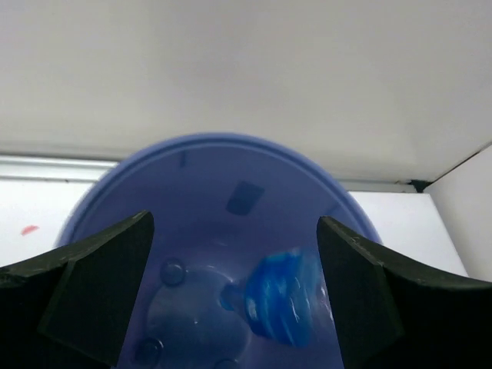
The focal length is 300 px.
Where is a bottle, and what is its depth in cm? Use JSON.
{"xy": [282, 303], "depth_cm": 27.9}
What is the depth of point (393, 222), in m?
0.638
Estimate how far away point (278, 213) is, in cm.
34.1
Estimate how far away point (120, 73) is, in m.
0.388
